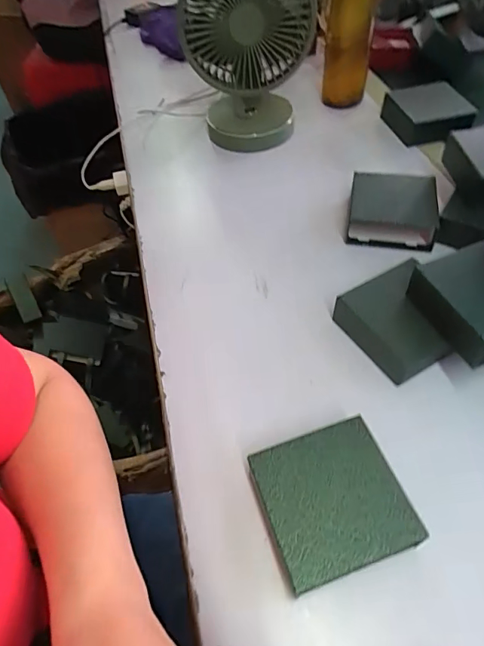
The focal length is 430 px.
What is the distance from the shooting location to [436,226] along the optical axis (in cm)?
45.5

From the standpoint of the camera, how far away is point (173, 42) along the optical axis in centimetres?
71.3

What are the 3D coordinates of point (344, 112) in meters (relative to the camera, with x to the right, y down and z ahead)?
(0.159, -0.326, 0.669)

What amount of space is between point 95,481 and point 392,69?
2.533ft

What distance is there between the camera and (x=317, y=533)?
0.908ft

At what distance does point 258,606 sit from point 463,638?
13.3 centimetres

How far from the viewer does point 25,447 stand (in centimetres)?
29.9

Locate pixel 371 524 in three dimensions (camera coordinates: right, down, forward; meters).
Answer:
(0.084, 0.131, 0.281)

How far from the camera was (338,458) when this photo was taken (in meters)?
0.308

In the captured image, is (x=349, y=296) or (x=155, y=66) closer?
(x=349, y=296)

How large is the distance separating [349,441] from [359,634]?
11.9cm

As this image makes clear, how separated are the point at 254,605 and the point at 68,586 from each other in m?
0.129

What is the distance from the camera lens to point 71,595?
0.214 metres

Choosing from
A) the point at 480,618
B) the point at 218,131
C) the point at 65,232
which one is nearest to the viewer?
the point at 480,618

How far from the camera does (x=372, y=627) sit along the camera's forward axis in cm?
27.6

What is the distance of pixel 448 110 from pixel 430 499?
499 mm

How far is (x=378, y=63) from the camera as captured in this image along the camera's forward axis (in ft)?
2.362

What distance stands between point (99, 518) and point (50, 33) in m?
1.387

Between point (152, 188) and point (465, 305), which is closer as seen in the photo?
point (465, 305)

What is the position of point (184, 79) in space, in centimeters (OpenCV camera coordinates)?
(-9.4, -39.6, 70.4)

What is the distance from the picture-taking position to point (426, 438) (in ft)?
1.173

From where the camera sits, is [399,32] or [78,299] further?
[78,299]

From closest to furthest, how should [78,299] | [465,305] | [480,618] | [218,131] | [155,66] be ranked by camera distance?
[480,618], [465,305], [218,131], [155,66], [78,299]
